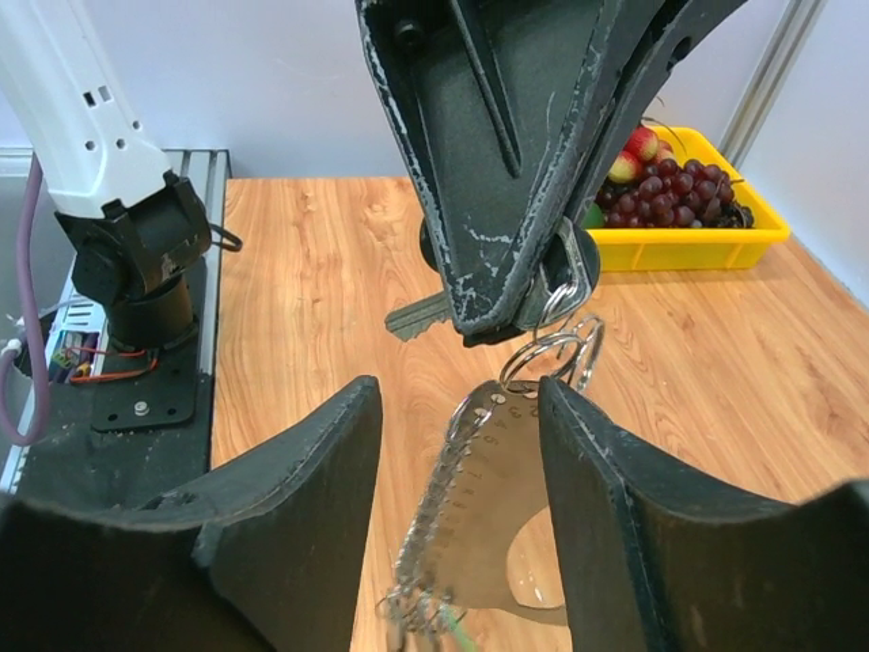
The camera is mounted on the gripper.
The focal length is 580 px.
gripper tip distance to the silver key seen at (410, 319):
2 cm
